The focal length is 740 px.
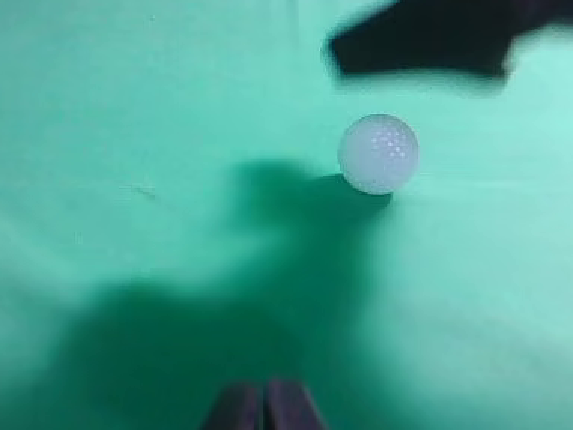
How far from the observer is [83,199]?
0.339 metres

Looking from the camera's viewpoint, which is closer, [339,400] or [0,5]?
[339,400]

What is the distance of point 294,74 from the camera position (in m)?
0.424

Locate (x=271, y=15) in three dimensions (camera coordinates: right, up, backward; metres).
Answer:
(-0.010, 0.124, -0.469)

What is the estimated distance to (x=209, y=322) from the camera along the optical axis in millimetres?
294

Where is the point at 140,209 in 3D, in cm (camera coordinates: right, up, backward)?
(-6.7, 0.2, -33.7)

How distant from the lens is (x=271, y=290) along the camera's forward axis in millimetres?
307

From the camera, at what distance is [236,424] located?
0.323 feet

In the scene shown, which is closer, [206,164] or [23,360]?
[23,360]

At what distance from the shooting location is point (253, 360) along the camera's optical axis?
28.3cm

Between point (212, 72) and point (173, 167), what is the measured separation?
86mm

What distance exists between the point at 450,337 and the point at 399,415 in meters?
0.042

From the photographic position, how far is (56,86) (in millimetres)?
403

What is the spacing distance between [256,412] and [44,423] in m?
0.186

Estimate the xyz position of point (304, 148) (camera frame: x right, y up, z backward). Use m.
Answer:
(0.009, 0.034, -0.376)

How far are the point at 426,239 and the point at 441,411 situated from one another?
0.086 metres

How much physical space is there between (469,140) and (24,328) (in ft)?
0.769

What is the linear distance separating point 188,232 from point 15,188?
0.086m

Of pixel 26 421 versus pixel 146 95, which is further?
pixel 146 95

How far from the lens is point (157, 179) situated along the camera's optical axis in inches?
13.87

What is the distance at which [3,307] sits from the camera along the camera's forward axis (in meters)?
0.294
